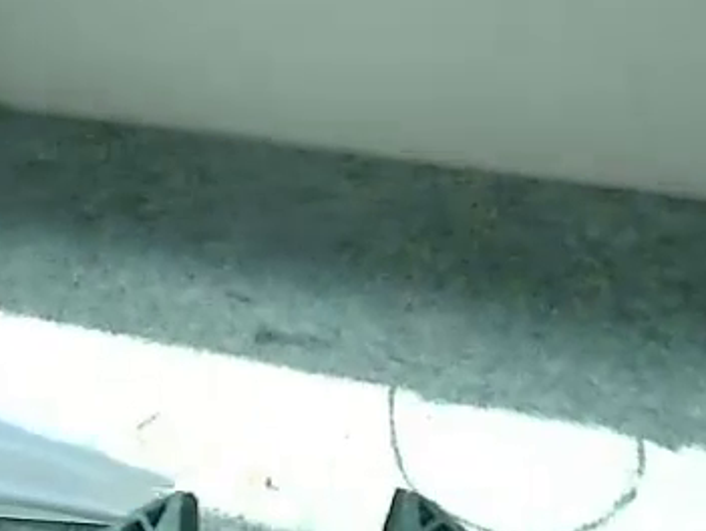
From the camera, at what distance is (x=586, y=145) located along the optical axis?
1.486 ft

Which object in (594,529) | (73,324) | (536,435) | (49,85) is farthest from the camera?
(49,85)

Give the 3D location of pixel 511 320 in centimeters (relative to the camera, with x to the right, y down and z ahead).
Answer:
(6.7, 2.4, 39.4)

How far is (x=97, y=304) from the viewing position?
0.40 m

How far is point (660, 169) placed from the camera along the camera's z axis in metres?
0.45

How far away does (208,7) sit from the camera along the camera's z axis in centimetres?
44.6

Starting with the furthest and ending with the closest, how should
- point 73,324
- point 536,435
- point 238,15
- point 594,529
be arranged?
point 238,15, point 73,324, point 536,435, point 594,529

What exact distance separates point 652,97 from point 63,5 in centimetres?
28.8

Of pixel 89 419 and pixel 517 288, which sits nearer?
pixel 89 419

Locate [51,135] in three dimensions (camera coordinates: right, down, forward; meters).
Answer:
(-0.165, -0.071, 0.492)

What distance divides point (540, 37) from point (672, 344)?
5.73 inches

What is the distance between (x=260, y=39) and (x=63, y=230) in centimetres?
13.4

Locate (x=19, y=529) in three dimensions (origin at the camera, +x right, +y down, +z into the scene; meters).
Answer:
(-0.121, 0.095, 0.313)

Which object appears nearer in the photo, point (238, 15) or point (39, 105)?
point (238, 15)

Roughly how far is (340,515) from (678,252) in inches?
8.11

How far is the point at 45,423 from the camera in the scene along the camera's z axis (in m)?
0.35

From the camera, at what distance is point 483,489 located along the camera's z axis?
331 mm

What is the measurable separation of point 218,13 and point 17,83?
0.14 metres

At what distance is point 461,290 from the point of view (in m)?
0.41

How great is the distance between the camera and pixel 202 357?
1.236 feet

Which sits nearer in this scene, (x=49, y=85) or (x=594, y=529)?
(x=594, y=529)

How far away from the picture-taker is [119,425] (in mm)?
349
